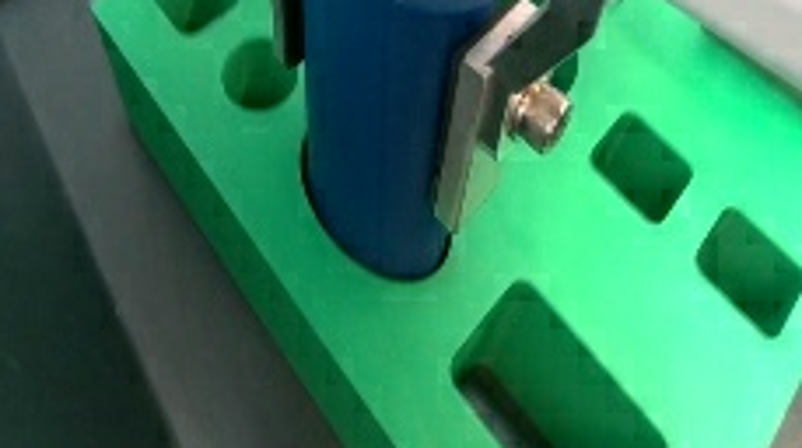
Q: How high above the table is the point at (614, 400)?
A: 1.7 in.
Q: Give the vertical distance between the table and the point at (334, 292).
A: 1.9 in.
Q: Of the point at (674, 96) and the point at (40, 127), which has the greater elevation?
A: The point at (674, 96).
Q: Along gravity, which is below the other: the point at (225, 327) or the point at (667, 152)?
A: The point at (225, 327).
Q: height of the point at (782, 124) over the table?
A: 1.9 in.
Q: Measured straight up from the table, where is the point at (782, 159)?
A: 1.9 in.
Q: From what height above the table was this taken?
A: 7.6 in.
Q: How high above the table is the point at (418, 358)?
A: 1.9 in.
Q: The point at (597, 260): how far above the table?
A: 1.9 in.
